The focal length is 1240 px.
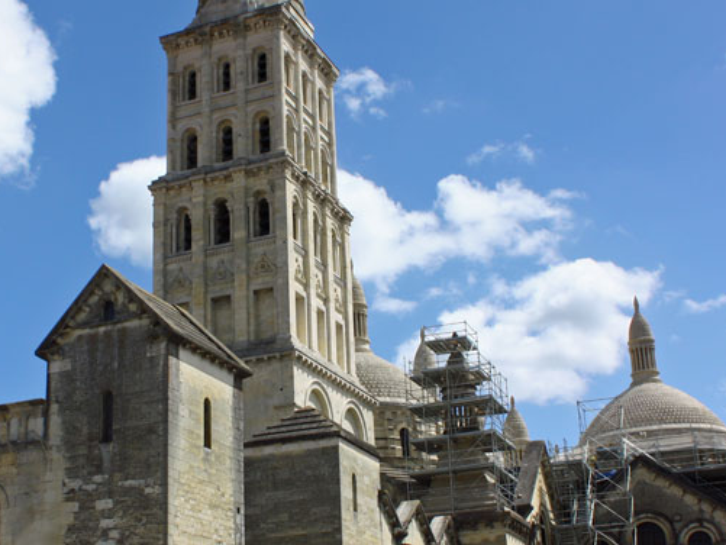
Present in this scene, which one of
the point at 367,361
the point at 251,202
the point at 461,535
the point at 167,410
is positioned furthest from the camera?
the point at 367,361

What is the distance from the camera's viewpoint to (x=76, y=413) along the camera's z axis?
103 feet

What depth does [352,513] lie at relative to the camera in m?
34.9

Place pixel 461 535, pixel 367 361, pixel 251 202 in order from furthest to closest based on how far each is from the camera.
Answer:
1. pixel 367 361
2. pixel 251 202
3. pixel 461 535

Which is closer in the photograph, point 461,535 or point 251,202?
point 461,535

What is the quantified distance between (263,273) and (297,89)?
10.0 meters

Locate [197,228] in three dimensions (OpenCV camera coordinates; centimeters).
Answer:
(-727, -195, 5404)

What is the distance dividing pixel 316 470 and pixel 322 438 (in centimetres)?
92

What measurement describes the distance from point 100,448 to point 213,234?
24025mm

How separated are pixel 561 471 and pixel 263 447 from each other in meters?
22.2

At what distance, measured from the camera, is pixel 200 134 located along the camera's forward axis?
184 ft

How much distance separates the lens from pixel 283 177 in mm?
52850

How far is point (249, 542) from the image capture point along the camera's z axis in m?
34.9

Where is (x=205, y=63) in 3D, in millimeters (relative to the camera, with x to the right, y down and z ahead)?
(-7316, -9692, 56945)

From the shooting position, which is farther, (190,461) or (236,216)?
(236,216)

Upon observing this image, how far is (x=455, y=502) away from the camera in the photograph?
157 ft

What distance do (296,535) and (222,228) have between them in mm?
22469

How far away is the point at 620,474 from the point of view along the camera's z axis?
53816 millimetres

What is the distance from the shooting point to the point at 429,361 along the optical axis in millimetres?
65214

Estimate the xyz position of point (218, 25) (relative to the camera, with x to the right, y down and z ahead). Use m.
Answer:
(-6.69, -11.39, 56.76)

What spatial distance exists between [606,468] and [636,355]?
24.7m

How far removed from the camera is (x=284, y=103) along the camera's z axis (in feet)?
180

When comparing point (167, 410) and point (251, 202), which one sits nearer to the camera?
point (167, 410)
